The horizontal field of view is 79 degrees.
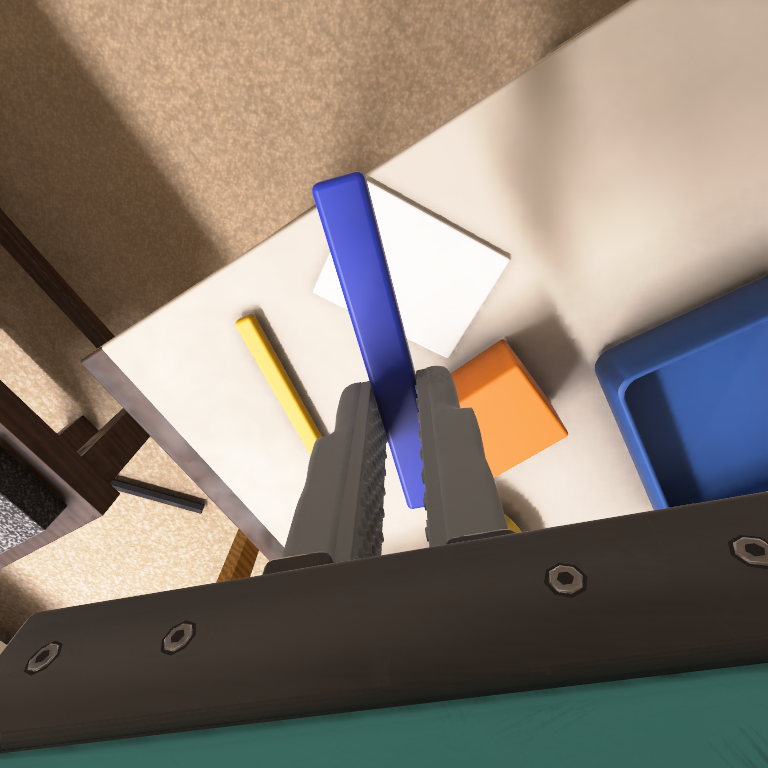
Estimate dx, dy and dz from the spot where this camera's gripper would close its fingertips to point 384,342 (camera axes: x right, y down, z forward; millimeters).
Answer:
(-5, -18, -18)

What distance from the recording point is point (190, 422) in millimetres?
276

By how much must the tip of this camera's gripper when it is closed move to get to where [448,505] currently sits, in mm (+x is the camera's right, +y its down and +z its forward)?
(7, 18, -64)

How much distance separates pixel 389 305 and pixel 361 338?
1.3cm

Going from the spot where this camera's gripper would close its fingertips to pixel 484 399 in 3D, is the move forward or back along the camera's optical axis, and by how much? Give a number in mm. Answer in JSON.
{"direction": "forward", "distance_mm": 71}

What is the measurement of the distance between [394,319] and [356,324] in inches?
0.43

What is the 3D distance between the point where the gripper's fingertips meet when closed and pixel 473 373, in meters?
0.094

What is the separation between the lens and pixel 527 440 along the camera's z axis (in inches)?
9.19

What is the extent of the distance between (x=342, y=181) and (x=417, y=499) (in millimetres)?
104

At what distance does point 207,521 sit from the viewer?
4.369 feet

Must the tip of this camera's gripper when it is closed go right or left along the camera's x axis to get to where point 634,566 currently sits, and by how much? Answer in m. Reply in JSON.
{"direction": "right", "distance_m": 0.024}

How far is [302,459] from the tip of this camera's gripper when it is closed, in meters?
0.150

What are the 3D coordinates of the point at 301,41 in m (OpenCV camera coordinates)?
(-0.144, -0.599, 0.812)

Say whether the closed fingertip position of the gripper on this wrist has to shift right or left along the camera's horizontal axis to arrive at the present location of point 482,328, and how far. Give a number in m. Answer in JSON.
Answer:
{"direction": "right", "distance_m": 0.046}

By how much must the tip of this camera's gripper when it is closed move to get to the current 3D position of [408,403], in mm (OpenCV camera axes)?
(2, 1, -9)

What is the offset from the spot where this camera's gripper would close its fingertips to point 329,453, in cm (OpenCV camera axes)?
(-1.9, 1.2, -3.7)

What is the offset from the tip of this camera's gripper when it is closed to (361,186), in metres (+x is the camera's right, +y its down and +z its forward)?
(-0.011, -0.055, -0.036)

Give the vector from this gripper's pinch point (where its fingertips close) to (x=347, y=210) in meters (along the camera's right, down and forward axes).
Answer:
(-0.015, -0.050, -0.034)

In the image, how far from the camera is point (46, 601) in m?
1.510

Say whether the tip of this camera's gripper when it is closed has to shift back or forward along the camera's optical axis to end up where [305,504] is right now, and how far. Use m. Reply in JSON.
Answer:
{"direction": "back", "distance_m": 0.052}
